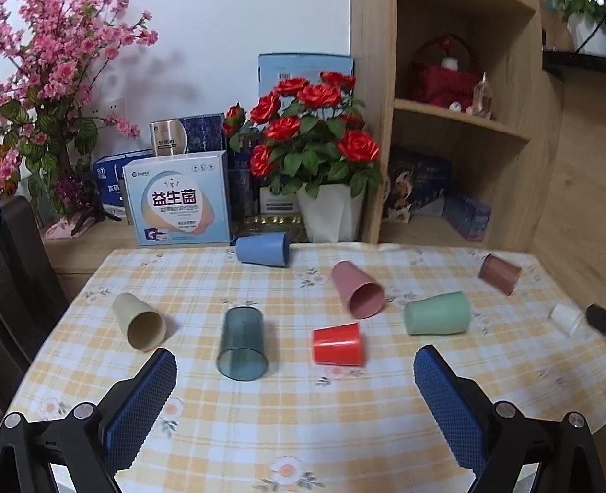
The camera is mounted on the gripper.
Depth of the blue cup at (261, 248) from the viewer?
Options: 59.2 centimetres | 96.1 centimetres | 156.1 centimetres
59.2 centimetres
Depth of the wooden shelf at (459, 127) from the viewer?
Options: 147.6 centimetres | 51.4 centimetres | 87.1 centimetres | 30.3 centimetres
87.1 centimetres
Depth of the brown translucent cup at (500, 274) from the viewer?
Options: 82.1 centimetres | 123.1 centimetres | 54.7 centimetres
54.7 centimetres
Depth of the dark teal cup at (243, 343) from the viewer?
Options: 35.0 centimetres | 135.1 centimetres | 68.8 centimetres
35.0 centimetres
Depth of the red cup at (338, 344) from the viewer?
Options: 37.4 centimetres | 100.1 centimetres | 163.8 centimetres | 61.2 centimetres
37.4 centimetres
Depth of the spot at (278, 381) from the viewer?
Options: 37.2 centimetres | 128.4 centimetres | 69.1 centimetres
37.2 centimetres
